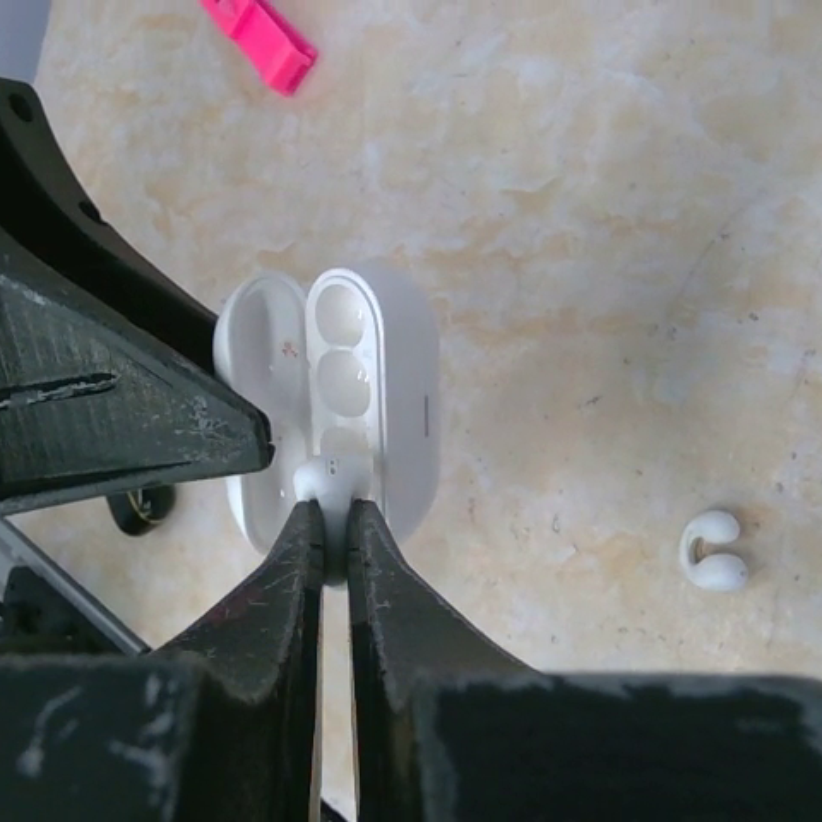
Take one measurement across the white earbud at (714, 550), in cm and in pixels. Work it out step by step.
Physical size ≈ 2.7 cm
Edges: (714, 511), (714, 589)
Size in the image = 589 - 511 = 78 px
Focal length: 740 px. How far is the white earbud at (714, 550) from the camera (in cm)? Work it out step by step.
Depth = focal length × physical size / size in the image = 740 × 2.7 / 78 = 25.6 cm
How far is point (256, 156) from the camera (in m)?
0.425
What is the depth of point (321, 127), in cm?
39.6
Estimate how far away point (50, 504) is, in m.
0.160
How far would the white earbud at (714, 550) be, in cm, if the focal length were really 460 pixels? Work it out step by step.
Depth = focal length × physical size / size in the image = 460 × 2.7 / 78 = 15.9 cm
